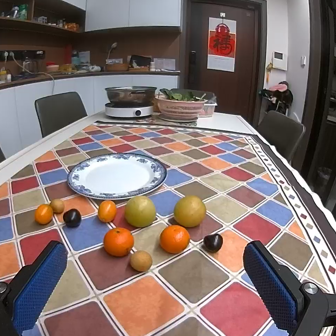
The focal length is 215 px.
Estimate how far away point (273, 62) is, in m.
1.904
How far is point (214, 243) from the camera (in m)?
0.276
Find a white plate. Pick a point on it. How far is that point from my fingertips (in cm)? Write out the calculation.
Where the fingertips would meet: pixel (157, 237), depth ≈ 12.9 cm
White plate: pixel (118, 175), depth ≈ 47.5 cm
Forward = object depth - fingertip depth = 47.5 - 12.9 = 34.6 cm
Right of the fingertips ≈ -8.5 cm
Down from the fingertips ≈ -4.2 cm
Total distance = √(forward² + right² + down²) = √(34.6² + (-8.5)² + (-4.2)²) = 35.9 cm
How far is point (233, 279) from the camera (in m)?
0.239
